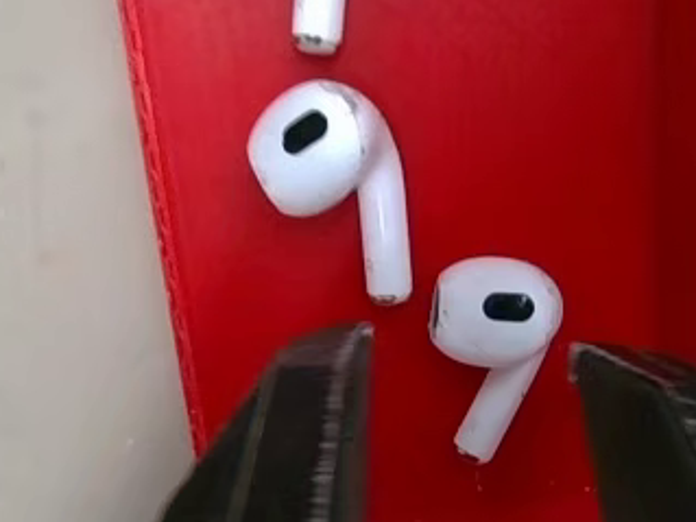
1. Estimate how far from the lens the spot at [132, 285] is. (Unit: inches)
Roughly 4.8 inches.
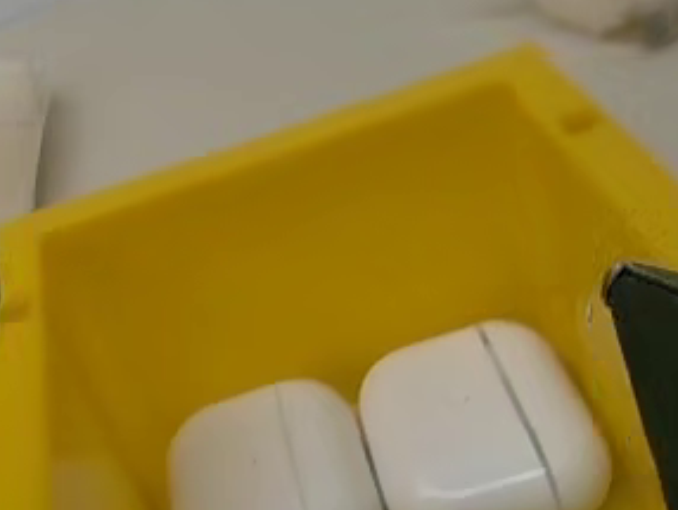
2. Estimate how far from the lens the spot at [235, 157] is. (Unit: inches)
Roughly 7.2 inches.
